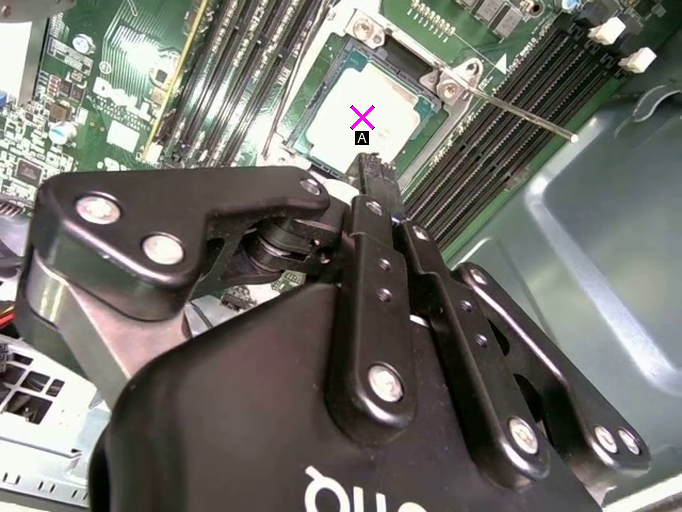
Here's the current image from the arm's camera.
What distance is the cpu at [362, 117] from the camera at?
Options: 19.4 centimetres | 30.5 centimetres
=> 19.4 centimetres
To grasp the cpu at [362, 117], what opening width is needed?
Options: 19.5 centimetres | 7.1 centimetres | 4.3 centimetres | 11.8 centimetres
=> 4.3 centimetres
